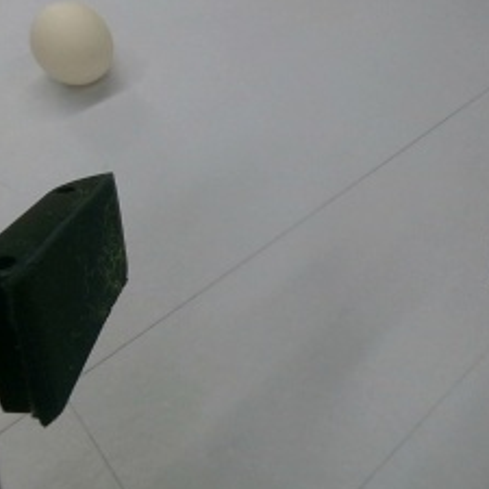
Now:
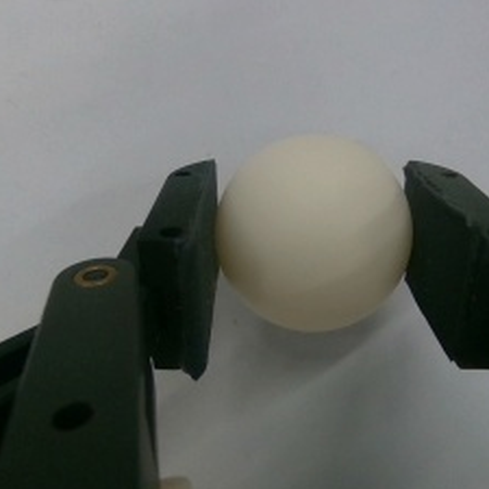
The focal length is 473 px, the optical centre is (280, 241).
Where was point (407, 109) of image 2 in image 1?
[130, 25]
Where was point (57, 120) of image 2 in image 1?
out of view
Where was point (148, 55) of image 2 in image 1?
[4, 16]
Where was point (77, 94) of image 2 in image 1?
out of view
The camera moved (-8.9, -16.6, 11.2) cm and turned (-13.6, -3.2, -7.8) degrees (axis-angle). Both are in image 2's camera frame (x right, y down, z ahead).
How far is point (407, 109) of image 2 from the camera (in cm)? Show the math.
Same point in image 1: (130, 25)
Lens distortion: small
Corrected for the turn = (130, 25) rotated by (13.6, 3.2, 7.8) degrees = (180, -146)
Parallax in y = -146 - 109 = -255 px
Pixels from centre = -146 - 241 = -387 px
Depth = (focal length * move down - pixels from centre * move ahead) / parallax = (473 * (-16.6) - (-387) * 11.2) / (-255) = (-7851.8 - (-4334.4)) / (-255) = -3517.4 / (-255) = 13.8 cm
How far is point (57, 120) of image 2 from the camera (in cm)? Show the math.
Same point in image 1: out of view, so can't triangulate
Estimated depth: about 12.7 cm
